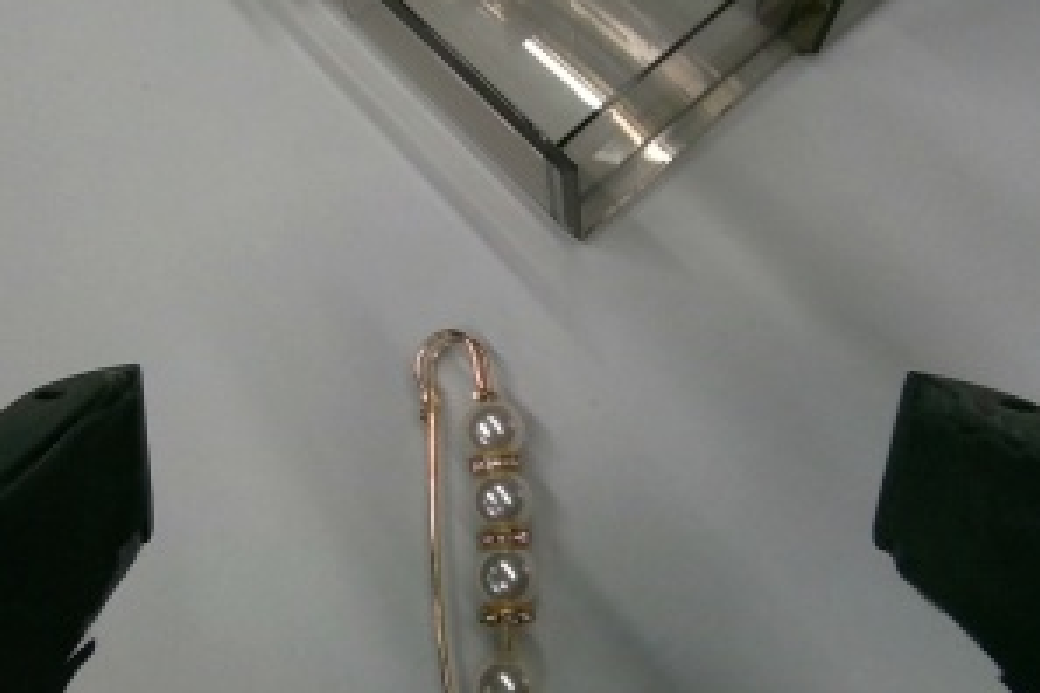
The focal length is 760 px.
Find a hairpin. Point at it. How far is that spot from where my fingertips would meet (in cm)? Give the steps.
Where the fingertips would meet: pixel (493, 376), depth ≈ 11.2 cm
Hairpin: pixel (491, 421), depth ≈ 14.2 cm
Forward = object depth − fingertip depth = 14.2 − 11.2 = 3.0 cm
Right of the fingertips ≈ 0.2 cm
Down from the fingertips ≈ 1.0 cm
Total distance = √(forward² + right² + down²) = √(3.0² + 0.2² + 1.0²) = 3.2 cm
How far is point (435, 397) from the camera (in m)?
0.151
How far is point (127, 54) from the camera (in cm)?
19.2
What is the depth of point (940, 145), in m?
0.150
